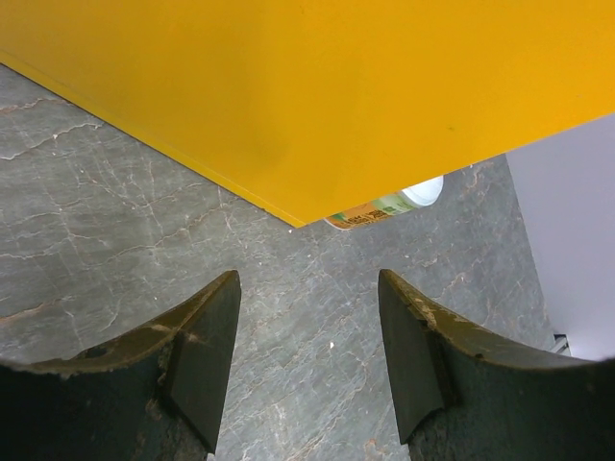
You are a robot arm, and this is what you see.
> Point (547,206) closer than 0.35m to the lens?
no
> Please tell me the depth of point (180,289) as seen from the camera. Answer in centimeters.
22.7
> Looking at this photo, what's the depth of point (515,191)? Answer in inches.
29.4
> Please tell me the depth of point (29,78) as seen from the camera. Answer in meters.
0.195
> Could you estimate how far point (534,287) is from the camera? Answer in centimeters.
66.3
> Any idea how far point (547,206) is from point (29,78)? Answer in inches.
31.2
